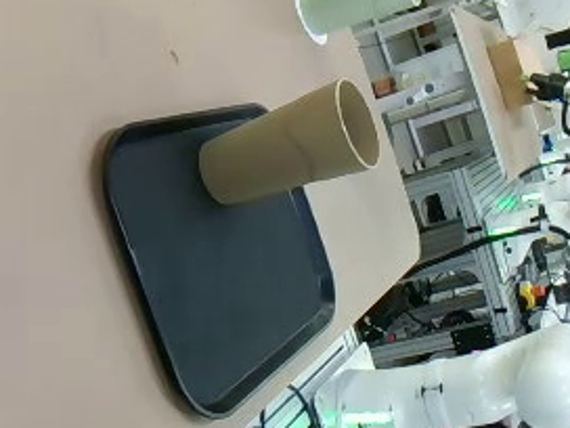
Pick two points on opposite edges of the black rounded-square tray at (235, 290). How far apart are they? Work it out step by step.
True span ≈ 26.5 cm
Edge pixels: (175, 118), (269, 376)
Span in pixels = √((269 − 175)² + (376 − 118)²) = 275 px
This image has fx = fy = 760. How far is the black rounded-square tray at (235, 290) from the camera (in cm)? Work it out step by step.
Distance from the camera = focal length × true span ÷ span in pixels = 760 × 26.5 ÷ 275 = 73.2 cm
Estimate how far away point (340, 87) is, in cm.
66.3
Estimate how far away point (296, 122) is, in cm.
65.2
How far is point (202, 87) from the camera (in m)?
0.765
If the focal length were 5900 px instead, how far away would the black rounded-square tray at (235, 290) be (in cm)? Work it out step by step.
Distance from the camera = focal length × true span ÷ span in pixels = 5900 × 26.5 ÷ 275 = 568.5 cm
